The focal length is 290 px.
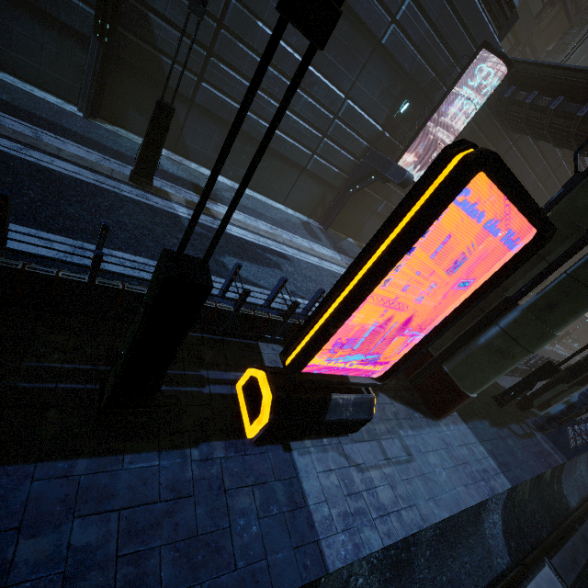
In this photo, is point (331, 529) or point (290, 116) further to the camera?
point (290, 116)

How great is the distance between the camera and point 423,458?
6707 millimetres

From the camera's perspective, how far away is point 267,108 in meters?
13.0

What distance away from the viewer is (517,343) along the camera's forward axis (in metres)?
6.97

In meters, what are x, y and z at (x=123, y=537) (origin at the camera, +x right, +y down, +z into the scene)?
(-1.80, 2.56, 3.10)

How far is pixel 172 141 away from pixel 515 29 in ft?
96.5

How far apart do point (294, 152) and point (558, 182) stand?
74.2ft

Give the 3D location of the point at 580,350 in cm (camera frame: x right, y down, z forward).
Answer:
(987, 195, 1014)

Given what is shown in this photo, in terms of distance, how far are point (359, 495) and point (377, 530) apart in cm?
51

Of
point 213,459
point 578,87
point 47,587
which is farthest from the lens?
point 578,87

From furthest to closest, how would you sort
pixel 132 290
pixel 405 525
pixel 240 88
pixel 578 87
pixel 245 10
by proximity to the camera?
1. pixel 578 87
2. pixel 240 88
3. pixel 245 10
4. pixel 405 525
5. pixel 132 290

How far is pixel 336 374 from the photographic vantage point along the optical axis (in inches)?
195

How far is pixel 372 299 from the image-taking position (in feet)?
42.7

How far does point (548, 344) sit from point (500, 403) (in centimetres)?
3225

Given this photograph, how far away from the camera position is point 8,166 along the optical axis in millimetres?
6469

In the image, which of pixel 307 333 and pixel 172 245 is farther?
pixel 172 245

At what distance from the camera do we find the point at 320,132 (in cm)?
1469

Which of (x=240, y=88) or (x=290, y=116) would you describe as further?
(x=290, y=116)

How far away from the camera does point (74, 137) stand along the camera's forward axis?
9.16 m

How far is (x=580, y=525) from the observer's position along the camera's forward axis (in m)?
8.98

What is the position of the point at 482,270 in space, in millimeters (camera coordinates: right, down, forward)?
(2922, -363, 4551)

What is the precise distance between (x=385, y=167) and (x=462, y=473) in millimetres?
12982

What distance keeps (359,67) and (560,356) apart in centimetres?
3809
